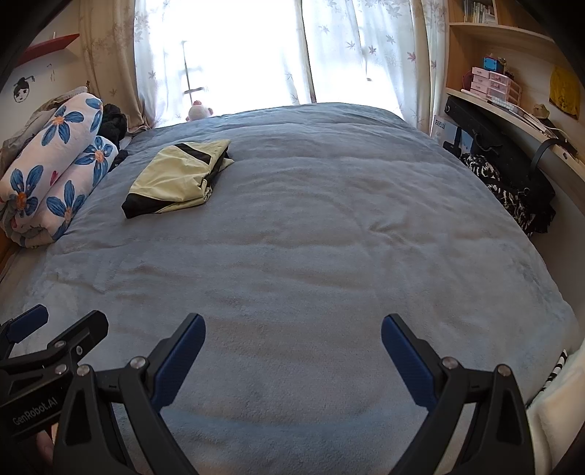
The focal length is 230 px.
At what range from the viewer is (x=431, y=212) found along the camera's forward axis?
43.0 cm

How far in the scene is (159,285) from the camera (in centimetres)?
33.0

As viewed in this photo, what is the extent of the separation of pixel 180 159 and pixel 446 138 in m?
1.399

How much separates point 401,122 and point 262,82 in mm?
830

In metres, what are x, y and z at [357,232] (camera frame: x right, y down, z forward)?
(0.117, -0.035, 0.396)

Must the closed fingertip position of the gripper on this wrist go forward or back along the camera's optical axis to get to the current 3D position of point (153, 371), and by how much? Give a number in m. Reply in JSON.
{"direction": "back", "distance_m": 0.067}

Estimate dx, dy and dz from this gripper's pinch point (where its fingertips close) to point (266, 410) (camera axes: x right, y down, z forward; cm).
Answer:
(-3.1, 13.9, 7.2)

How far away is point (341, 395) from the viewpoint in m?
0.210

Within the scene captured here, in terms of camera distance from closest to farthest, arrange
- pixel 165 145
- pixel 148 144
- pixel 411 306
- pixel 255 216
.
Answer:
pixel 411 306 → pixel 255 216 → pixel 165 145 → pixel 148 144

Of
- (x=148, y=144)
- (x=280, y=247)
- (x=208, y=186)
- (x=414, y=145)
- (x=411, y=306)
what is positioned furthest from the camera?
(x=148, y=144)

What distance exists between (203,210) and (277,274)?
25.6cm

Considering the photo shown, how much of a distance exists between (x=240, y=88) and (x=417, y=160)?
1.123 metres

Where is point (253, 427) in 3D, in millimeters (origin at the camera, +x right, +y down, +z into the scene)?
(-43, 192, 186)

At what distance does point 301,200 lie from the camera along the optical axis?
0.472m

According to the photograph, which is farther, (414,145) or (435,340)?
(414,145)

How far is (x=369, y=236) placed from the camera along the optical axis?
15.27 inches

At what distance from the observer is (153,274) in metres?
0.345

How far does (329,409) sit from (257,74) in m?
1.491

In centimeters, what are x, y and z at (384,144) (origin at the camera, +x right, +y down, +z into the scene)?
(32.2, -37.5, 67.6)

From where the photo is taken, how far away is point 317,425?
0.186 m

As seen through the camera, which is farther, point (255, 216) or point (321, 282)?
point (255, 216)

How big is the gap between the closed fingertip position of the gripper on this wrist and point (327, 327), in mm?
162

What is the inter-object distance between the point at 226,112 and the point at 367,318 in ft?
4.765

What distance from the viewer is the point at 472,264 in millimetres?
321

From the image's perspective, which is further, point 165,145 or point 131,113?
point 131,113

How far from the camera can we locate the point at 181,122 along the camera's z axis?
1184mm

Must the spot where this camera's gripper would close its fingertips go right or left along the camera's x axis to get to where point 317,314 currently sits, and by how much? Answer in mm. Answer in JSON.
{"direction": "right", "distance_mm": 31}
